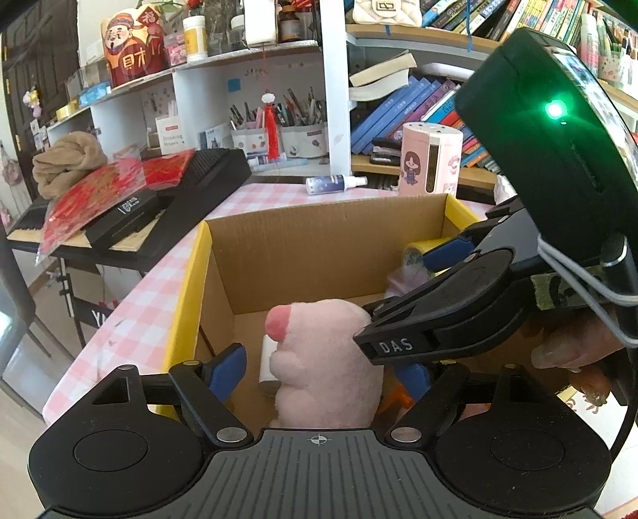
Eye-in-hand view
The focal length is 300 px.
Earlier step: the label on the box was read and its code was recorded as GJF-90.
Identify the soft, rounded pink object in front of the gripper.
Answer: It is a pink plush toy.
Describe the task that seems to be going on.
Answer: Someone seems to be using hand-held grippers to pick up items from a cardboard box or place them in it.
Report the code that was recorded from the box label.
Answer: The code recorded from the box label was GJF-90.
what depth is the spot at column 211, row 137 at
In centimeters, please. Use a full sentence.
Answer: The estimated depth of the spot at column 211, row 137 from the camera is 71.2cm.
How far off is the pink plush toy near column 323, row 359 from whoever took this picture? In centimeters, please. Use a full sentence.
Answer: As far as I can tell, the pink plush toy near column 323, row 359 is 15.9cm from the camera.
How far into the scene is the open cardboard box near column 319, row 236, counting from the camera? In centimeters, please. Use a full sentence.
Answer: The range from the camera to the open cardboard box near column 319, row 236 is 27.1cm.
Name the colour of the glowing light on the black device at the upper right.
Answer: Green
